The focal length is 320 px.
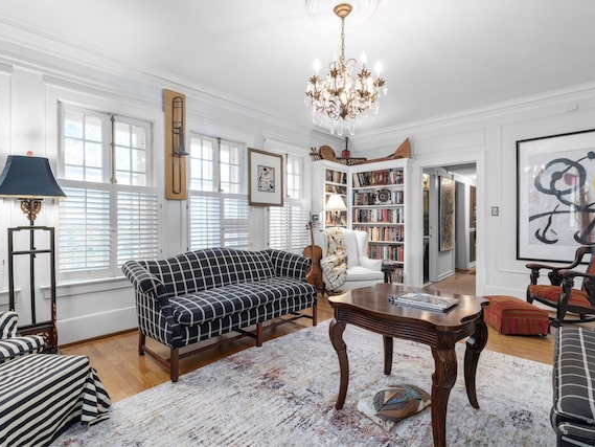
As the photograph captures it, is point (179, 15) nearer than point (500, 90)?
Yes

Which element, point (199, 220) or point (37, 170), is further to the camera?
point (199, 220)

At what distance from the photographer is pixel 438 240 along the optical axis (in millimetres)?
6071

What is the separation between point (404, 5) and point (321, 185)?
318cm

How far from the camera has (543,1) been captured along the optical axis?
7.39ft

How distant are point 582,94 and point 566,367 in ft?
12.6

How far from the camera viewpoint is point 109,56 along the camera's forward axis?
123 inches

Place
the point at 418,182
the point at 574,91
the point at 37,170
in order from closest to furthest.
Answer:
1. the point at 37,170
2. the point at 574,91
3. the point at 418,182

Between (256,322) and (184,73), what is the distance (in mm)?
2725

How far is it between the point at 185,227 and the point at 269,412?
2447 millimetres

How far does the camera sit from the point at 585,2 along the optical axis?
225 cm

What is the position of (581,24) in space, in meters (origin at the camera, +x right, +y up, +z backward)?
(2.28, 1.59, -2.52)

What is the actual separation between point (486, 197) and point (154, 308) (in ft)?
14.3

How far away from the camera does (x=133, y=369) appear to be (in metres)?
2.54

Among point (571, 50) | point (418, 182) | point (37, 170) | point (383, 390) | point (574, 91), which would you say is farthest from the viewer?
point (418, 182)

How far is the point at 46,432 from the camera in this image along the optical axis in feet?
5.31

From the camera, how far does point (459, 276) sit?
22.1 ft

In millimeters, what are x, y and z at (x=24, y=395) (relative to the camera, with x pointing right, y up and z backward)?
(-1251, -787, -1497)

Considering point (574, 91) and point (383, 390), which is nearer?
point (383, 390)

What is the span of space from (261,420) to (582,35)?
3.87m

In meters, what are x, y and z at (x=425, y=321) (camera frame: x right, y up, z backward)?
(0.65, -0.50, -1.63)

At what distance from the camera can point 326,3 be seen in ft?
7.50

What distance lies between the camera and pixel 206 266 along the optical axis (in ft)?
10.6
